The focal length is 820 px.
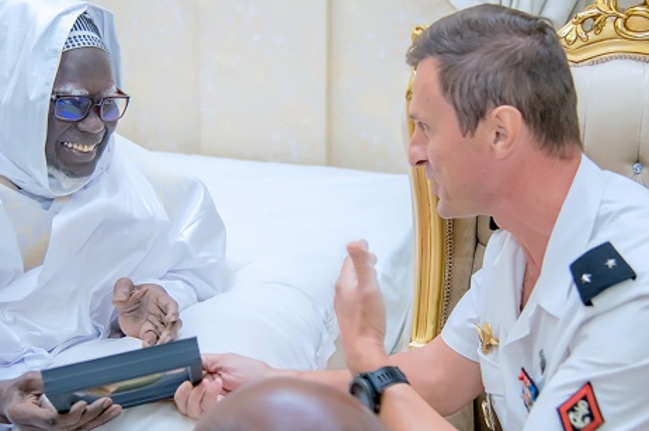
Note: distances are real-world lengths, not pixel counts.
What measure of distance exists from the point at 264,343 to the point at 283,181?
1.47 meters

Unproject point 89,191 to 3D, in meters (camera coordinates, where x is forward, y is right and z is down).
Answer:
(1.99, -0.58, -0.06)

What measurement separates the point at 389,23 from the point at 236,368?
85.8 inches

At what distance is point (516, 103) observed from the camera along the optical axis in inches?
51.4

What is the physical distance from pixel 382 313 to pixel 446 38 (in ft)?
1.56

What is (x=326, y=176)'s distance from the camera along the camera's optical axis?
3.29 metres

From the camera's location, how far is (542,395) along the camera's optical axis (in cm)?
119

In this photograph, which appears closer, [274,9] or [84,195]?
[84,195]

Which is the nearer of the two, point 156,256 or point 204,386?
point 204,386

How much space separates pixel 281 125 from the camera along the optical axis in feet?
11.7

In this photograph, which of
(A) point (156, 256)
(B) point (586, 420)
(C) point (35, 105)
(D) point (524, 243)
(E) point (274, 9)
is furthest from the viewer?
(E) point (274, 9)

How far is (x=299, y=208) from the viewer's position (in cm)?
286

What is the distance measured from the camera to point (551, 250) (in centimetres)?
133

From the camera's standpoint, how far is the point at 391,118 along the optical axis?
352cm

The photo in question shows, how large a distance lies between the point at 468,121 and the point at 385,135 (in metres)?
2.24

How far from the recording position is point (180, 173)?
236cm

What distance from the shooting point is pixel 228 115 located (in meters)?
3.62

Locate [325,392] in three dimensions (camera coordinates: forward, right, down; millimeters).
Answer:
(797, 1, 174)

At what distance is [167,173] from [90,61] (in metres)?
0.53

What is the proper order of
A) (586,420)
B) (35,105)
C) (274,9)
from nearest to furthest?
(586,420), (35,105), (274,9)

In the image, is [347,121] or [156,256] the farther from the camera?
[347,121]

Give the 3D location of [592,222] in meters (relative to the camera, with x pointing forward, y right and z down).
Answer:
(1.31, 0.42, 0.01)

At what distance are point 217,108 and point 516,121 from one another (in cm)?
247
